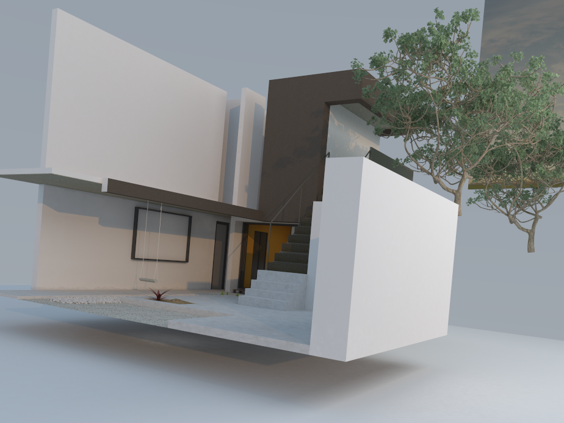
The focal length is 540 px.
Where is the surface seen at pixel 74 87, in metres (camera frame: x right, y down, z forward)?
(-4.43, -2.62, 11.87)

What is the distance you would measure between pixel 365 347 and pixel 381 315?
0.57 m

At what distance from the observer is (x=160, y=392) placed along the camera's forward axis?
6.43 metres

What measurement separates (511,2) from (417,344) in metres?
17.6

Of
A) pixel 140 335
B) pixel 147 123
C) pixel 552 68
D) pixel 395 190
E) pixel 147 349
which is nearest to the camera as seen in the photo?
pixel 395 190

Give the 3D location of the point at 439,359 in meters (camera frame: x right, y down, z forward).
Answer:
(3.17, 2.98, 10.60)

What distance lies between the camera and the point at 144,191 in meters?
10.9

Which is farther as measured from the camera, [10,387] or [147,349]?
[147,349]

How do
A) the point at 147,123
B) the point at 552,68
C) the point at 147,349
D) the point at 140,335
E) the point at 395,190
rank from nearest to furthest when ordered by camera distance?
1. the point at 395,190
2. the point at 147,349
3. the point at 140,335
4. the point at 147,123
5. the point at 552,68

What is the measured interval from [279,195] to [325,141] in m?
1.80

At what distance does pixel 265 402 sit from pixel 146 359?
2.78 meters

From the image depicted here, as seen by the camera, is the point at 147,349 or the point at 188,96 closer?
the point at 147,349

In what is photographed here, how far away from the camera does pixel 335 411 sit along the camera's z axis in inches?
244

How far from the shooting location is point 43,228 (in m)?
11.2

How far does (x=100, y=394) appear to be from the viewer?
6.14 m

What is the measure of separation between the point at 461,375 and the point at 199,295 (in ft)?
21.9

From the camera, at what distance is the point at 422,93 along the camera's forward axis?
11228 millimetres

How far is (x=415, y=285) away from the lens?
7.99 m

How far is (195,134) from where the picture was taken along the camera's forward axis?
15077 millimetres

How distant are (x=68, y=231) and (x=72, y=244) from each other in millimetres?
298

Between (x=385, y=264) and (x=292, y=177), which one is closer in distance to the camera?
(x=385, y=264)

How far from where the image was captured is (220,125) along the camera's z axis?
52.4ft

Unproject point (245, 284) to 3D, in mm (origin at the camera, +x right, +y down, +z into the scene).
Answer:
(-1087, 2154, 15746)
